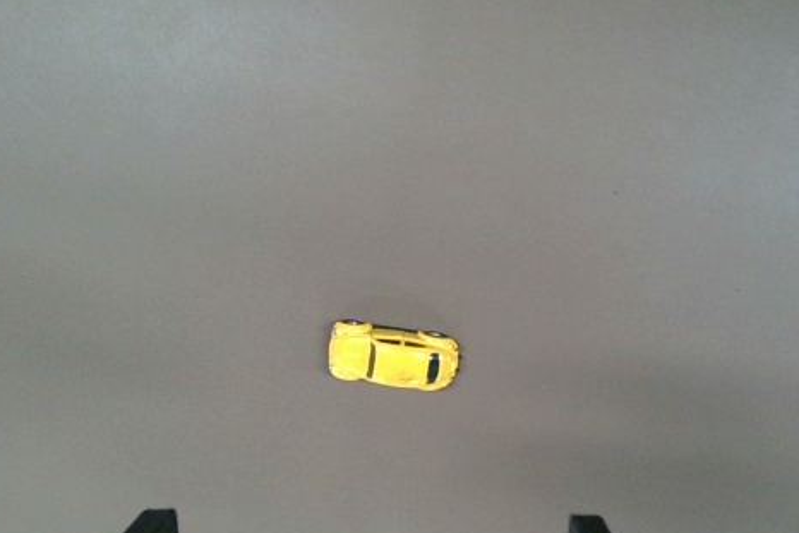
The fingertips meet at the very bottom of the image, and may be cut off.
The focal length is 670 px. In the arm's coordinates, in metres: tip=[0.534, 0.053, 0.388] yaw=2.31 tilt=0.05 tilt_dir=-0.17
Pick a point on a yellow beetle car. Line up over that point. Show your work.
Yellow beetle car: at (393, 353)
Going straight down, the gripper lands at: (423, 290)
Error right in the image: about -0.023 m
Error up in the image: about -0.046 m
Image right, in the arm's axes = (cos(yaw), sin(yaw)) = (cos(2.31), sin(2.31)) = (-0.674, 0.739)
Image up, in the arm's axes = (-sin(yaw), cos(yaw)) = (-0.739, -0.674)
Move = error right * image right + error up * image up = -0.023 * (-0.674, 0.739) + (-0.046) * (-0.739, -0.674) = (0.049, 0.014) m
Goal = tip + move = (0.534, 0.053) + (0.049, 0.014) = (0.583, 0.067) m
Distance to move = sqrt(0.049^2 + 0.014^2) = 0.051 m
Lined up to begin with (within 0.02 m)? 0.051 >= 0.02, so no
